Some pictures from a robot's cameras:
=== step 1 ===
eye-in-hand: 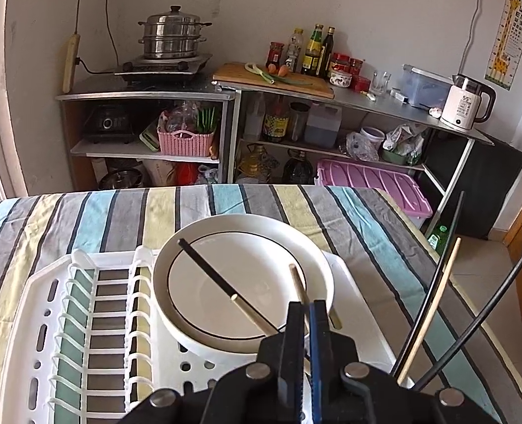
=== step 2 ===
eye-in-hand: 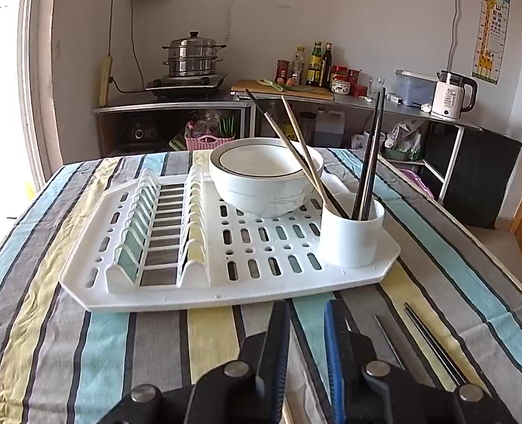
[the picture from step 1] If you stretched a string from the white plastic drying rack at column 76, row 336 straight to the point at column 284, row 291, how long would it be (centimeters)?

21.3 centimeters

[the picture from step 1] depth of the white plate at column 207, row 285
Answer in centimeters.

24.8 centimeters

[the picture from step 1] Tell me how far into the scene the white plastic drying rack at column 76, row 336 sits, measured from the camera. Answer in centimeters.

24.4 centimeters

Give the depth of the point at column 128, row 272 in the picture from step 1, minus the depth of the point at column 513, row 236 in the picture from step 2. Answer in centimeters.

-131.7 centimeters

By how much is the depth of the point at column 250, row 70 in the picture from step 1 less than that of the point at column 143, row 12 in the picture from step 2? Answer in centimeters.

25.5 centimeters

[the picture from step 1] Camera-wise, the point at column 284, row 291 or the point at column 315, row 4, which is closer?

the point at column 284, row 291

